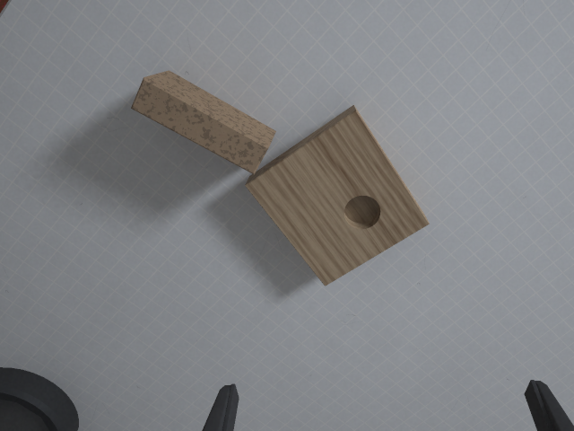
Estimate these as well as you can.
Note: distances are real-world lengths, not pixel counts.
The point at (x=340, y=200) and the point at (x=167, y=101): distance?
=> 11 centimeters
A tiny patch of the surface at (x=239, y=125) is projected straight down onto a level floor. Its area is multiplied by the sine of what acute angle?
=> 0 degrees
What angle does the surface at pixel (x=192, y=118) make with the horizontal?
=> 0 degrees
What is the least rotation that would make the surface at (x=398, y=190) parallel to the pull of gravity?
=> 90 degrees
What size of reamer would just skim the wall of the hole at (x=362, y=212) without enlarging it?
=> 2 centimeters
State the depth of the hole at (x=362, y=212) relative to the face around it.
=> 1 centimeter
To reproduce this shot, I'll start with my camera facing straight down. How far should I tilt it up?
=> 23 degrees
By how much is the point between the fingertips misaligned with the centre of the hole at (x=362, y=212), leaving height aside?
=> 2 centimeters
